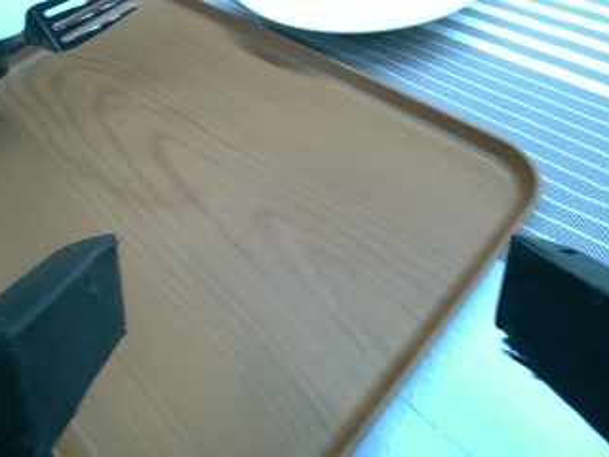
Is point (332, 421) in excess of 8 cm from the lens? yep
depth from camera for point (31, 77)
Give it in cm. The depth is 31 cm.
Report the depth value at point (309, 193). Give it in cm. It's about 24 cm away.
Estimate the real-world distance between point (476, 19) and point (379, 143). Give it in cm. 16 cm
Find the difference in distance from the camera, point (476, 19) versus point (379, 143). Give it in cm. Around 7 cm, I think.
